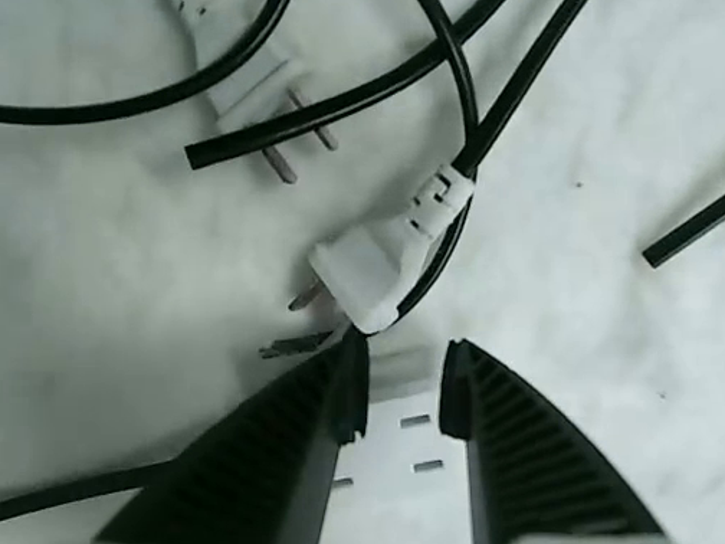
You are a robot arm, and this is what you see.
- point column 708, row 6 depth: 0.135 metres
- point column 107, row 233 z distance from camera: 0.165 metres
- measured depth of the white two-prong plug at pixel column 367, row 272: 0.147 metres
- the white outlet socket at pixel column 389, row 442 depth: 0.158 metres
